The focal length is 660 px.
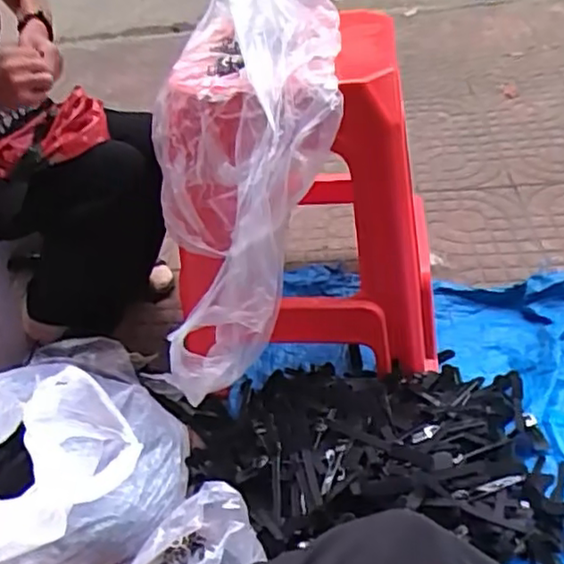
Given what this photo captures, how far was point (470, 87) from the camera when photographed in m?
2.067

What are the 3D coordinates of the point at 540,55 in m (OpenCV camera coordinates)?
(0.825, -0.724, 2.136)

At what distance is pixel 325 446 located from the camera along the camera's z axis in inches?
34.35

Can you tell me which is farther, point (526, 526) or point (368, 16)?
point (368, 16)

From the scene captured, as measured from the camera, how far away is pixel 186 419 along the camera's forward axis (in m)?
1.054

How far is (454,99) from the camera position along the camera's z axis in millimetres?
2005

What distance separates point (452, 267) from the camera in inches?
52.95

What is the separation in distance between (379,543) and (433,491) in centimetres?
34.4

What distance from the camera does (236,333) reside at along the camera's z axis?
89.8 cm

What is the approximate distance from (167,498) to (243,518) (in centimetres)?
22.4

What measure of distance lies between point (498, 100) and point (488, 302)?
0.996 metres

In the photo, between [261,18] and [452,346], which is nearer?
[261,18]

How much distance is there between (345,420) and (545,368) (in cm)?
36.4

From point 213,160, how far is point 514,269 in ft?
2.424

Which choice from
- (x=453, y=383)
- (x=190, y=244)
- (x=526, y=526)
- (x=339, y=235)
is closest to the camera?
(x=526, y=526)

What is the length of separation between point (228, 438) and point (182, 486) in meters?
0.100

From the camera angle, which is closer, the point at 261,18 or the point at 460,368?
the point at 261,18

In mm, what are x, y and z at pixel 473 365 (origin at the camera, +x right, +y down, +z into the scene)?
(312, 136, 1095)

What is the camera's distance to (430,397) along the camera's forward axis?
0.961 m

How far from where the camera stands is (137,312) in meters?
1.257

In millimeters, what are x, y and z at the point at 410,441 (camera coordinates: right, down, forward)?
(166, 206, 869)

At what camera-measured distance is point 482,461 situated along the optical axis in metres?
0.857

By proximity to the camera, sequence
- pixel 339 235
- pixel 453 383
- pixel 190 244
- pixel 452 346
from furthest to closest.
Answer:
pixel 339 235
pixel 452 346
pixel 453 383
pixel 190 244
